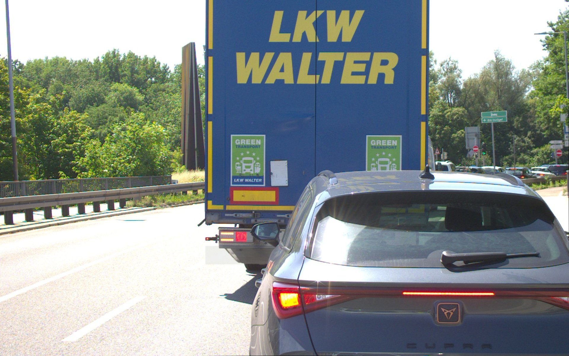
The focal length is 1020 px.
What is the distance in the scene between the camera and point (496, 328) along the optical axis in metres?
4.17

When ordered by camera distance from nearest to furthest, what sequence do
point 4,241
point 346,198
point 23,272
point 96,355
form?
point 346,198, point 96,355, point 23,272, point 4,241

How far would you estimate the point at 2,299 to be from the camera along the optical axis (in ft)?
37.4

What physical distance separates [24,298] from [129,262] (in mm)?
4312

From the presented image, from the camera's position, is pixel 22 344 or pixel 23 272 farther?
pixel 23 272

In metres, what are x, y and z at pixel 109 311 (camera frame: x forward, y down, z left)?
(10.44, 1.40, 1.78)

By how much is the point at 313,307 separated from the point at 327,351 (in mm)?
191

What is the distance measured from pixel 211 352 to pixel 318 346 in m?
4.03

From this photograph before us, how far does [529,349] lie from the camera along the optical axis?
4.12m

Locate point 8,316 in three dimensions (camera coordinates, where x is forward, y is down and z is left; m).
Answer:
(10.04, 1.39, 2.71)

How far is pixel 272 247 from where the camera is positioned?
23.4 feet

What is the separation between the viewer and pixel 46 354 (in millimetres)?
8087

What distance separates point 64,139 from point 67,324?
121ft

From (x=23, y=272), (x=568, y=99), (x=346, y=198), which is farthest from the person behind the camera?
(x=568, y=99)

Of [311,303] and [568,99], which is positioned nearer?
[311,303]

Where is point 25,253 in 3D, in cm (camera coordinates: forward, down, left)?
(1728, 133, 438)

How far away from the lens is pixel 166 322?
968cm

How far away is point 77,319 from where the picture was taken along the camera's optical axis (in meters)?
10.0

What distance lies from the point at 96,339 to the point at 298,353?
4752 millimetres

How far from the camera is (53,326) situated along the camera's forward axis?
31.1ft

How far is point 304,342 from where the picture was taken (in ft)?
13.8

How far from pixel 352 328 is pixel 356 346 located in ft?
0.29

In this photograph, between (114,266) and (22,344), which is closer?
(22,344)
